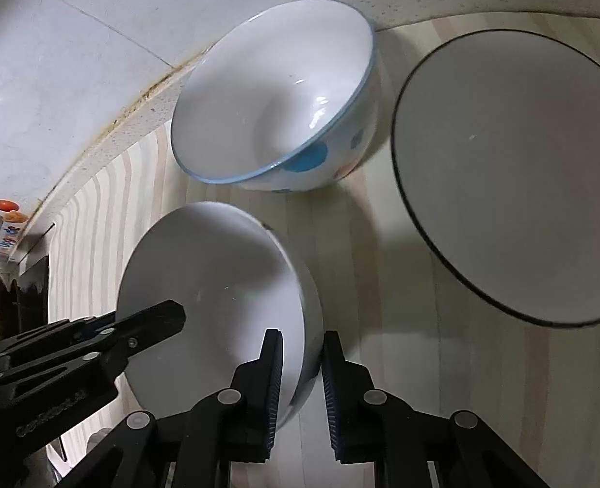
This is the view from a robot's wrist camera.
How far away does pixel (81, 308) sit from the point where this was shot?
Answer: ~29 centimetres
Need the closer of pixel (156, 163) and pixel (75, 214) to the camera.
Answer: Pixel (156, 163)
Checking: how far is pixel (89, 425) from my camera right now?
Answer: ~26 centimetres
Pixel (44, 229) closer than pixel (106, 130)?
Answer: No
